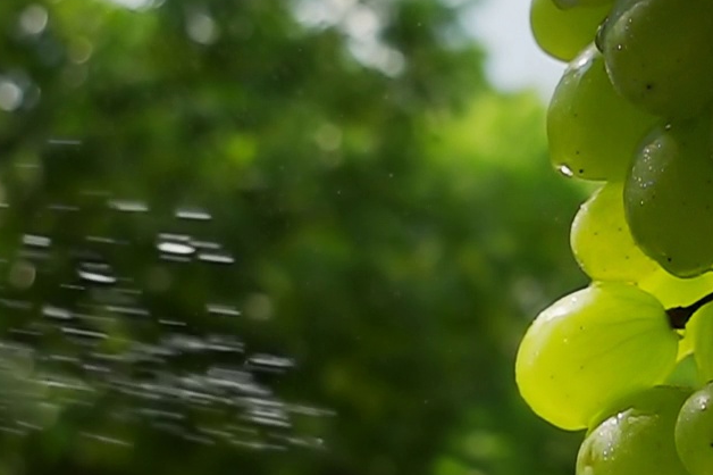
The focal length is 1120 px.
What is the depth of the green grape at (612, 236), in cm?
26.6
